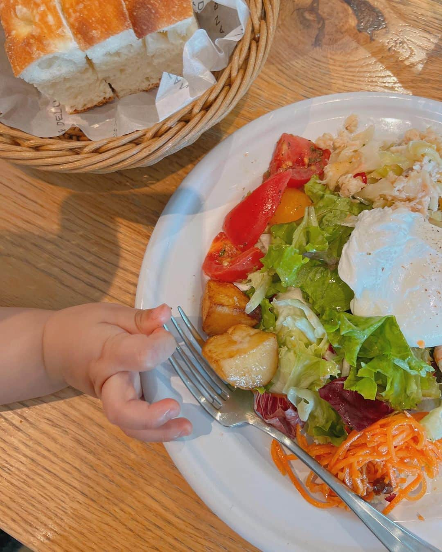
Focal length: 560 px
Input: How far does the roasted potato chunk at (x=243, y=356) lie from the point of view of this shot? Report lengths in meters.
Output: 0.251
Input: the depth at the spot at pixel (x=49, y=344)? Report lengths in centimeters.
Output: 24.0
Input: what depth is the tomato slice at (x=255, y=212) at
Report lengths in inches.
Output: 10.8
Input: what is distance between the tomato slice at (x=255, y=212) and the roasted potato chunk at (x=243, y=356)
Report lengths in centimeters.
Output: 7.2
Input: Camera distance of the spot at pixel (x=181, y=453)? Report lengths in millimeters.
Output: 248
